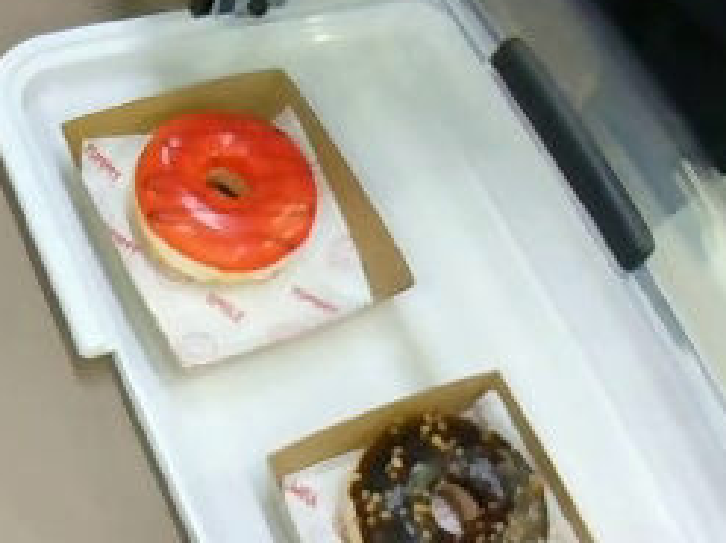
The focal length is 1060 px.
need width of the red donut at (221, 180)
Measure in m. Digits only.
0.087

